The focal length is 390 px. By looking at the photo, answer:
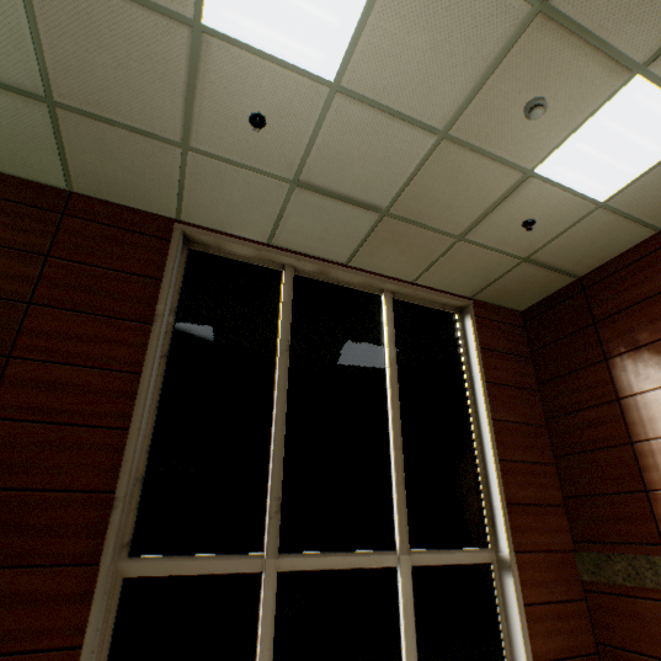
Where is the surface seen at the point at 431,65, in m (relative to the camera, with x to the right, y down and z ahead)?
(0.74, -1.91, 2.93)

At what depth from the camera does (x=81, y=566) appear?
2.82 meters

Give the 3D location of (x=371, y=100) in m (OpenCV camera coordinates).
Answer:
(0.32, -1.80, 3.18)

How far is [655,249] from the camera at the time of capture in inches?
175

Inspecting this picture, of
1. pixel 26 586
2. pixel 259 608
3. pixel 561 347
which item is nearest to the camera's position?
pixel 26 586

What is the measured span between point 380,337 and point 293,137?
2534 mm

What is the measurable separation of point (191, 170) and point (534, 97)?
118 inches

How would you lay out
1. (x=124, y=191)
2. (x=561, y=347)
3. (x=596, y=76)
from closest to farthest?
(x=596, y=76) < (x=124, y=191) < (x=561, y=347)

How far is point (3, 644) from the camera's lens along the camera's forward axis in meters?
2.51

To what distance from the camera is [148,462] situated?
11.3 feet

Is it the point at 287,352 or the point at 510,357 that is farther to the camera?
the point at 510,357

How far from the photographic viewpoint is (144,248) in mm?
4091

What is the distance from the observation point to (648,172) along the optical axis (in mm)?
3742

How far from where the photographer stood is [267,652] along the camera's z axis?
10.2 ft

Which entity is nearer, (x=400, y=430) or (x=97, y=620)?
(x=97, y=620)

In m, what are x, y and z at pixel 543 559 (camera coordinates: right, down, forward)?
(2.44, 2.63, 4.35)

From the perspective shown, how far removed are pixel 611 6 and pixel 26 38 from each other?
390 cm

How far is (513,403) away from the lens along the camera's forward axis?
5.20 m

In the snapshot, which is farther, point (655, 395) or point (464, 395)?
point (464, 395)

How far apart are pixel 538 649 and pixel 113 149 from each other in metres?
6.35

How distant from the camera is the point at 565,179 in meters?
3.81

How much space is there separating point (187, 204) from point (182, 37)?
5.28ft

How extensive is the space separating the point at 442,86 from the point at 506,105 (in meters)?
0.56
